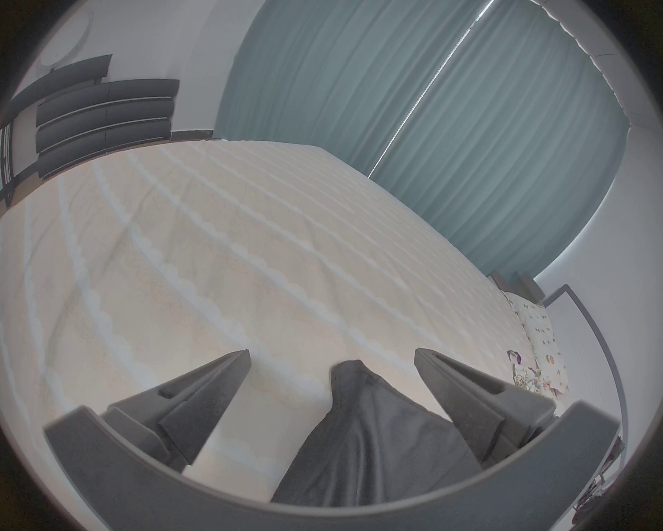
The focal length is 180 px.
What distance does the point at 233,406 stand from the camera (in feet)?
0.328

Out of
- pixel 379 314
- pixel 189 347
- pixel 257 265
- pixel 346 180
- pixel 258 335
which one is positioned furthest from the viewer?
pixel 346 180

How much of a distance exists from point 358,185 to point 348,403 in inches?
28.16

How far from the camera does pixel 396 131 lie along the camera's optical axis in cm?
98.7

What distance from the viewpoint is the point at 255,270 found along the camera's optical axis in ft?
0.625

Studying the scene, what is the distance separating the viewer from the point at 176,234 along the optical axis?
0.165 m

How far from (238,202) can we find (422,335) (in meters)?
0.358

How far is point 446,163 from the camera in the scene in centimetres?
97.9

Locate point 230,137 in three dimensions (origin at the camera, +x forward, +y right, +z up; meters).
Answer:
(1.443, -1.032, 1.304)

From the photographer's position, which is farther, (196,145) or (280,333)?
(196,145)

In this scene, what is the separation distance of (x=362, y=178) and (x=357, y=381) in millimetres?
884

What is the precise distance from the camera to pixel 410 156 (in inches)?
41.13

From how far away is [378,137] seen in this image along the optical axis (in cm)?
105.1

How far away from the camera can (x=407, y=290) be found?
12.58 inches

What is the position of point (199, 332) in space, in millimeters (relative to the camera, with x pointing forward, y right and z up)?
(122, -108, -55)

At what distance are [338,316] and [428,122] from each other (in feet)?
4.425

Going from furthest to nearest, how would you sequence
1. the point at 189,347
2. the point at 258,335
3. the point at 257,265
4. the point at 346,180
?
the point at 346,180
the point at 257,265
the point at 258,335
the point at 189,347

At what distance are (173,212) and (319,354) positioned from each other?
0.818 ft

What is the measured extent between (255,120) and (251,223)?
1.721m

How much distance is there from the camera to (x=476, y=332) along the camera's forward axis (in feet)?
1.174

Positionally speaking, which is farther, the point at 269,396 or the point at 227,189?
the point at 227,189

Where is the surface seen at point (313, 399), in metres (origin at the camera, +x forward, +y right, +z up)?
(0.130, -0.015, -0.114)

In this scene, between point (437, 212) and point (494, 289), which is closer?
point (494, 289)
